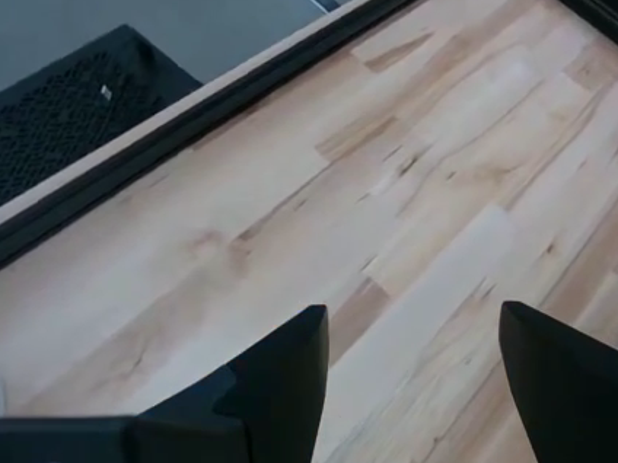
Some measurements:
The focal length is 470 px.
estimated depth of the point at (408,232):
42.2 centimetres.
camera distance the point at (525,70) minus the point at (337,338):
15.2 centimetres.
d(the point at (408,232), the point at (547,380)):
34.9 centimetres.
far object the point at (547,380) vs the point at (300,12):
The point at (300,12).
